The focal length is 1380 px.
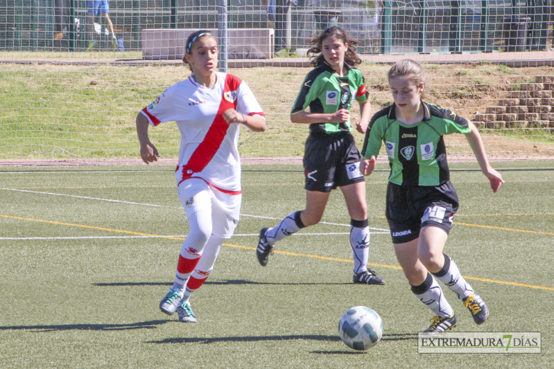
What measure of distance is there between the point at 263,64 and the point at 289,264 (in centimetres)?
2416

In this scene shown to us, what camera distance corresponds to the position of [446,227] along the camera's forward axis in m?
8.49

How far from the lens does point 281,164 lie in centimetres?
2942

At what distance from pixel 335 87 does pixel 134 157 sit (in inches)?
827

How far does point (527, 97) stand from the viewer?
37.4m

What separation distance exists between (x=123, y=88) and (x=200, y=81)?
27.1 metres

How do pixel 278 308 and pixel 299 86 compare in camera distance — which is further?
pixel 299 86

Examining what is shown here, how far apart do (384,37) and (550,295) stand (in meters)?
27.2

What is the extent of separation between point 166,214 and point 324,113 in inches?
251

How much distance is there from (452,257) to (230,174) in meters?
4.22

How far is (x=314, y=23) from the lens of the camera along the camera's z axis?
37.1m

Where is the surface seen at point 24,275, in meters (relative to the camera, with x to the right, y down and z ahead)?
(-2.17, 0.78, 11.86)

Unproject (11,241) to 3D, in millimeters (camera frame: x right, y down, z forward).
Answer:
(-2812, 602, 14617)

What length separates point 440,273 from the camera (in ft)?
27.6

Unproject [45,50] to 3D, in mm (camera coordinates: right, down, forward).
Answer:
(-5951, -3439, 35469)

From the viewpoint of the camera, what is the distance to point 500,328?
880 cm

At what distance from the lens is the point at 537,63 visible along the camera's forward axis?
39250 millimetres

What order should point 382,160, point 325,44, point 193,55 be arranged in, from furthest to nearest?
1. point 382,160
2. point 325,44
3. point 193,55

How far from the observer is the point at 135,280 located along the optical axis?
11.6 m

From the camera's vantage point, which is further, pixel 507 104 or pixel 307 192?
pixel 507 104

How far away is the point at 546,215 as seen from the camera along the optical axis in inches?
679

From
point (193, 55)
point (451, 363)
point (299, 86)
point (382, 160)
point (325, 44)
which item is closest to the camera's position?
point (451, 363)

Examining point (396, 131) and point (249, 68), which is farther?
point (249, 68)
